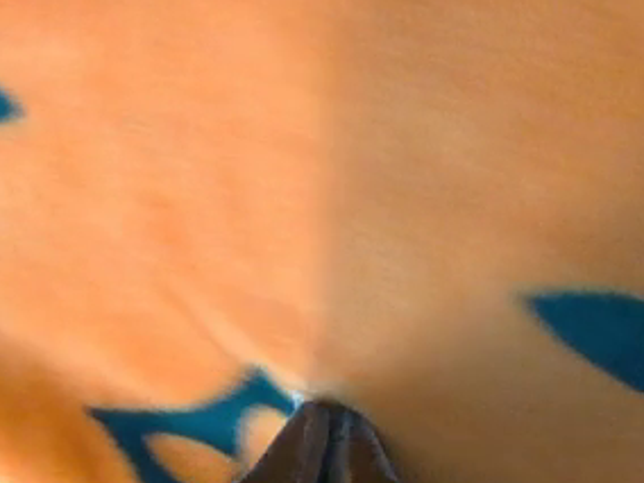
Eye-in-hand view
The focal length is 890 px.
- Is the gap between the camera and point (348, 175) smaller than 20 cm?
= yep
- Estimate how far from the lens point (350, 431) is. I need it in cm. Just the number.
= 12.6
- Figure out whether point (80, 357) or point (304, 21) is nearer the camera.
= point (304, 21)
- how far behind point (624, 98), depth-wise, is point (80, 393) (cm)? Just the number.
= 9.8
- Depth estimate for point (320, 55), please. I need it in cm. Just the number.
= 10.7
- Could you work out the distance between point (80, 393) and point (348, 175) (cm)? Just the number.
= 9.8
